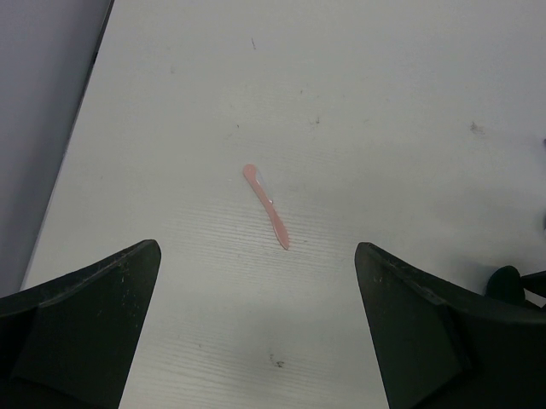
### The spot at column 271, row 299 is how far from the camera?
about 35.3 cm

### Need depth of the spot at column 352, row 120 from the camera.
about 39.8 cm

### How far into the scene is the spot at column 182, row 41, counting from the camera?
about 42.2 cm

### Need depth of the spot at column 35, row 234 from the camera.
about 38.1 cm

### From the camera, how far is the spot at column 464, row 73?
about 41.4 cm

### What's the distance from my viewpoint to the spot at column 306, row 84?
about 40.9 cm

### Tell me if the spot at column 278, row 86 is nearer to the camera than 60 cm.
yes

